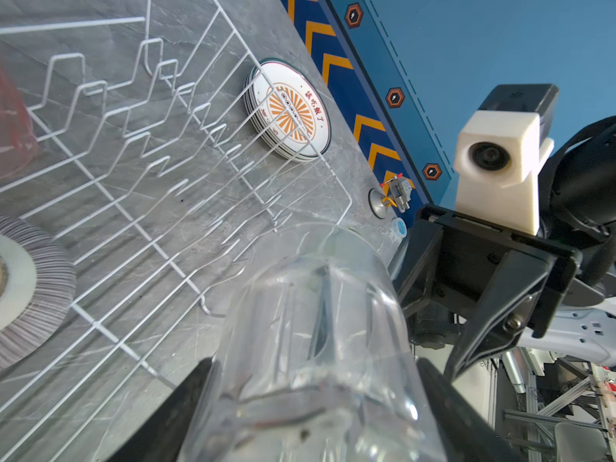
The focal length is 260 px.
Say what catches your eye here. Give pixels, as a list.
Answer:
- stacked plates [290, 110]

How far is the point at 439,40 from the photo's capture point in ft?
1.708

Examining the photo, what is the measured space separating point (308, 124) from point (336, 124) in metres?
0.141

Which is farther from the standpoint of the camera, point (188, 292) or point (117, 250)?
point (188, 292)

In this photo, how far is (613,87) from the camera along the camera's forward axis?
42.0cm

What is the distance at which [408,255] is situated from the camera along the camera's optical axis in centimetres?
17.9

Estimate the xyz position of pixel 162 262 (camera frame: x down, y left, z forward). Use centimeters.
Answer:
(3.4, 16.8, 30.4)

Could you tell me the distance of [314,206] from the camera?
0.493 metres

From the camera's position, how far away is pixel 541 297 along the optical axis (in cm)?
16.1

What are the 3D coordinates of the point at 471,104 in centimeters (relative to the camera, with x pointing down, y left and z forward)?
(-25.3, -35.0, 54.1)

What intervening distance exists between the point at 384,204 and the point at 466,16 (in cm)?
37.3

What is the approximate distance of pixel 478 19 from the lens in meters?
0.473

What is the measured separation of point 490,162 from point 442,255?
8.0 centimetres

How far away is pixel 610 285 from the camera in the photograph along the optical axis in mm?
230

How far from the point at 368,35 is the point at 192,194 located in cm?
53.5

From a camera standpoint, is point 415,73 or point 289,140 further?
point 415,73

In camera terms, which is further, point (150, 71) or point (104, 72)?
point (150, 71)

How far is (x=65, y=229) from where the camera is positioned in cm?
25.4
